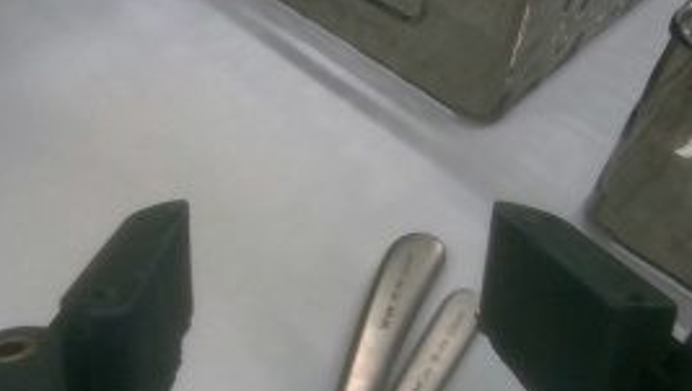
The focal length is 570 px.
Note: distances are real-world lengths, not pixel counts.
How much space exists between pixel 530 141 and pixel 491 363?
90mm

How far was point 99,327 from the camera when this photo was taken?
0.06m

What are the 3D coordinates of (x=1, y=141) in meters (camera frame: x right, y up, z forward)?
(-0.147, 0.023, 0.226)

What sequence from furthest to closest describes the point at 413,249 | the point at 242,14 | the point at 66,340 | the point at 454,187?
the point at 242,14 → the point at 454,187 → the point at 413,249 → the point at 66,340

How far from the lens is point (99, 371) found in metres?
0.07

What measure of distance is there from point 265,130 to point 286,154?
16 mm

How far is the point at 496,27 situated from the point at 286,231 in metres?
0.10

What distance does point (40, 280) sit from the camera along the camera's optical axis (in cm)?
18.6

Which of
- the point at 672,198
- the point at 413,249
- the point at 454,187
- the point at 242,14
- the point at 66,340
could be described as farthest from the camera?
the point at 242,14

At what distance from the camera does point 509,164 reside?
0.701 feet

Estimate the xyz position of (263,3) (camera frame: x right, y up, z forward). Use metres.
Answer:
(-0.041, 0.094, 0.275)

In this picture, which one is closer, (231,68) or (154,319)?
(154,319)

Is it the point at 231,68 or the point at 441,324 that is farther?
the point at 231,68

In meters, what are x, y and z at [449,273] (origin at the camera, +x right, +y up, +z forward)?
(0.033, -0.025, 0.187)

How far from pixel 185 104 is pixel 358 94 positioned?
2.90 inches

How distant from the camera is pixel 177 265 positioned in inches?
3.46

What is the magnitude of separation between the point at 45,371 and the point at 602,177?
0.17 metres

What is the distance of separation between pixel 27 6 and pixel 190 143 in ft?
0.47

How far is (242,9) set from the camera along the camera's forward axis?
0.898 ft

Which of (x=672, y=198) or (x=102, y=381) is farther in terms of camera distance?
(x=672, y=198)

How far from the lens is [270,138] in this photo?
22.3 centimetres

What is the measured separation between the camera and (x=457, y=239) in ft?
0.64

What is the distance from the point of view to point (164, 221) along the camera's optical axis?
0.292 feet
